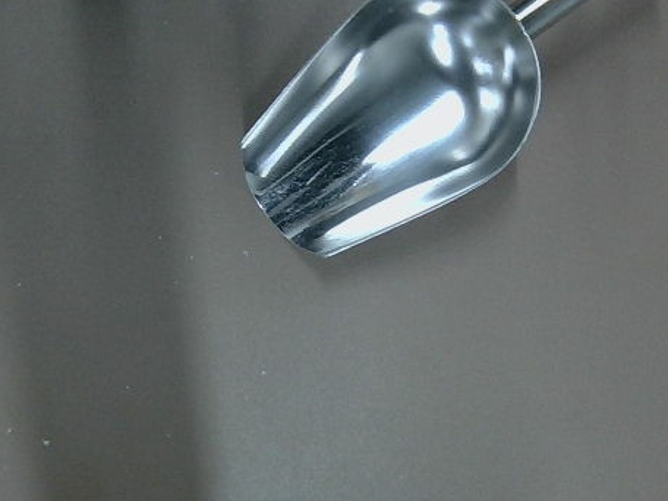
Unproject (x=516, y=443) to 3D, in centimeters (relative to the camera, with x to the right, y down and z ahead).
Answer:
(9.9, 10.4, 36.2)

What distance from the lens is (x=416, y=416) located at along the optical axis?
0.359m

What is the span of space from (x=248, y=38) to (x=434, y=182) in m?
0.118

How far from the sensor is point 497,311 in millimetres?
356

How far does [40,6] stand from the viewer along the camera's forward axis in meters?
0.337

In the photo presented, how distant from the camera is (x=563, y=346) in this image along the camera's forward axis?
0.359 meters

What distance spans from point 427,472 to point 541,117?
197 millimetres

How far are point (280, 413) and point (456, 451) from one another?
0.097 m

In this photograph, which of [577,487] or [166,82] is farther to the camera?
[577,487]

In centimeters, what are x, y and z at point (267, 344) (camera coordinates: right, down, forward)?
(-3.5, 4.9, 35.4)

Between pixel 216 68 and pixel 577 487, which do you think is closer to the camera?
pixel 216 68

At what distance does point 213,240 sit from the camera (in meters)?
0.349

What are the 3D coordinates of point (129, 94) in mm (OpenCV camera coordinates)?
(-102, -78, 342)

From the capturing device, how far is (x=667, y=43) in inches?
13.72

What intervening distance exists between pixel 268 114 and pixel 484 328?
15.7 cm

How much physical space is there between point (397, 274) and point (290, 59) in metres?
0.122

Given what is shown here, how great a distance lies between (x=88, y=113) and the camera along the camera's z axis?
1.121 feet

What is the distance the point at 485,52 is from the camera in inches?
12.39

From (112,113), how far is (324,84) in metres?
0.109

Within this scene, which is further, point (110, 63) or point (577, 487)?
point (577, 487)

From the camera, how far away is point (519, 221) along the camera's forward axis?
1.159 ft
